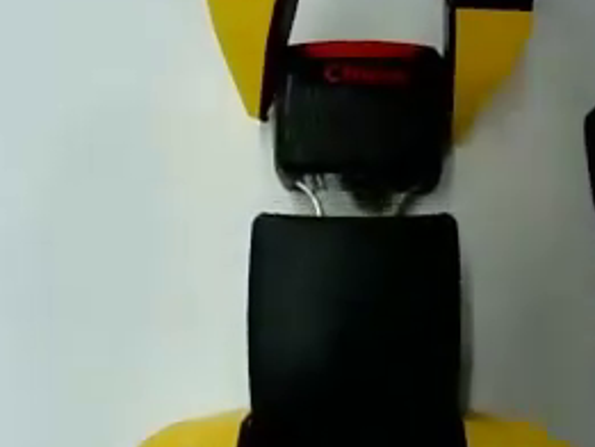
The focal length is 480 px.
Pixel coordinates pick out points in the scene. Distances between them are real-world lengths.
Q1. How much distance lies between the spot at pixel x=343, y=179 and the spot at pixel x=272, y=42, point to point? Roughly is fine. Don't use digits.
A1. four centimetres

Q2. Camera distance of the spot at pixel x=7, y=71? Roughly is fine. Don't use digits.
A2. eighteen centimetres

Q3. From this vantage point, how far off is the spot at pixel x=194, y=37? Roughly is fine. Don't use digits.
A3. seventeen centimetres

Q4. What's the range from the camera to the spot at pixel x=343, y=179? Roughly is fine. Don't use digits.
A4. thirteen centimetres

